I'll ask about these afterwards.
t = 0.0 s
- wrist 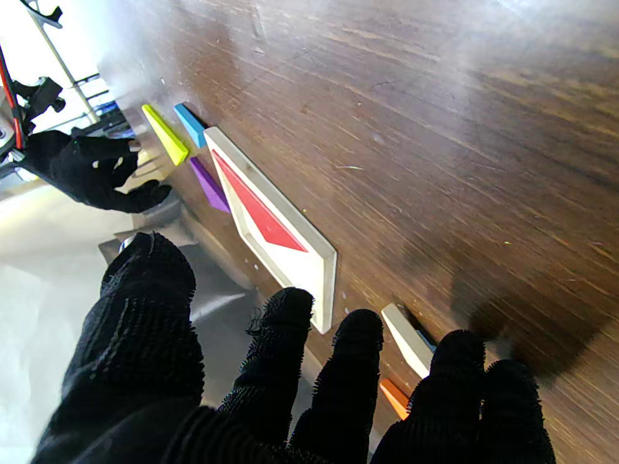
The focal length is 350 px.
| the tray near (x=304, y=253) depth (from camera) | 26.5 cm. |
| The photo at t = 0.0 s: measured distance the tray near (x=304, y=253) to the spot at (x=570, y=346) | 17.7 cm. |
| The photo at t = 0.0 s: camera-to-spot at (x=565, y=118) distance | 8.3 cm. |
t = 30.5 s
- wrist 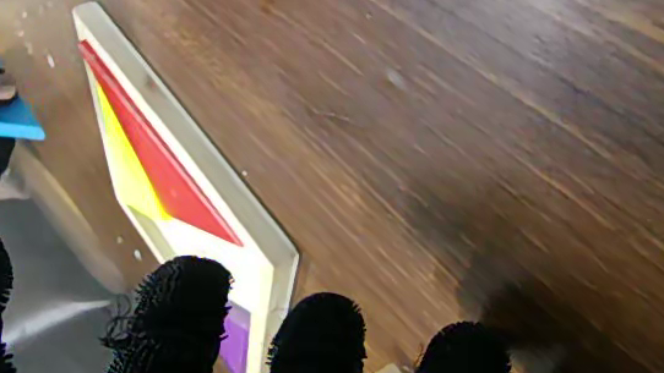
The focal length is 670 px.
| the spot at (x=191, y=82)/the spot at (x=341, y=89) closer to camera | The spot at (x=341, y=89). |
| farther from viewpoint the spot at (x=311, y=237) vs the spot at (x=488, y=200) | The spot at (x=311, y=237). |
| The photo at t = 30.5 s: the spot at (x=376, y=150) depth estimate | 17.7 cm. |
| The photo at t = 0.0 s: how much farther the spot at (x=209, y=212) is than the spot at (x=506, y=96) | 54.9 cm. |
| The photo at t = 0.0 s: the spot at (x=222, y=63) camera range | 23.4 cm. |
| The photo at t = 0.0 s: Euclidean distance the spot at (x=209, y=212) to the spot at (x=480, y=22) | 59.6 cm. |
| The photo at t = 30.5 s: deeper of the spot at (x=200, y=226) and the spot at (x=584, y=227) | The spot at (x=200, y=226). |
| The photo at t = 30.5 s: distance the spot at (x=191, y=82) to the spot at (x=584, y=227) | 16.7 cm. |
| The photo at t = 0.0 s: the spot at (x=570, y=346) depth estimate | 11.6 cm. |
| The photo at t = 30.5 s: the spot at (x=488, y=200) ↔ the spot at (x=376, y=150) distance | 3.6 cm. |
